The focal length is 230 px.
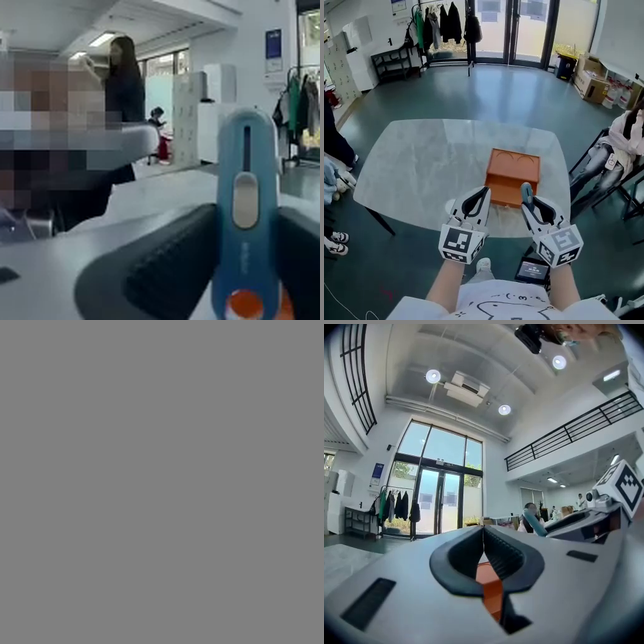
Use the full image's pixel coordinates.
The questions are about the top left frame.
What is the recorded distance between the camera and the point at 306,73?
2.524 m

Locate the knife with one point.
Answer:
(242, 198)

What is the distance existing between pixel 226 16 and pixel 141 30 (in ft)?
6.797

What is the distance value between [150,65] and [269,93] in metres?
3.852

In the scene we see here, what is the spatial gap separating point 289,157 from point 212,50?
243.1 cm

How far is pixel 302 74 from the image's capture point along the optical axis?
2.675 metres

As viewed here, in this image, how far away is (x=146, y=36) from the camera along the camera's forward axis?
16.637 ft

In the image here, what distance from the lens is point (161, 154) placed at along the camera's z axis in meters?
4.914

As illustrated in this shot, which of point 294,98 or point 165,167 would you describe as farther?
point 165,167

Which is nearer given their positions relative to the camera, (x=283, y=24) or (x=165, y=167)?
(x=283, y=24)

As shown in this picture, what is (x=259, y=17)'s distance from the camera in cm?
292.8

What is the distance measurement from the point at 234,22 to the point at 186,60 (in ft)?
5.594

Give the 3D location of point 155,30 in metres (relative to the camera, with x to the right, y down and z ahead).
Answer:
(-0.246, -2.689, 4.592)

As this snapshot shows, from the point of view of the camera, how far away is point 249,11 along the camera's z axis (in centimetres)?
304.7

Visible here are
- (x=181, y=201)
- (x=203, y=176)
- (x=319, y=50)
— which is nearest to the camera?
(x=181, y=201)

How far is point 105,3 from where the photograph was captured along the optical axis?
3.123m

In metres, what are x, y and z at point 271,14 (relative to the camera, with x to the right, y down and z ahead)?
(1.539, -2.151, 2.727)

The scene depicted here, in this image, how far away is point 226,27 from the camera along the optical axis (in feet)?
11.024
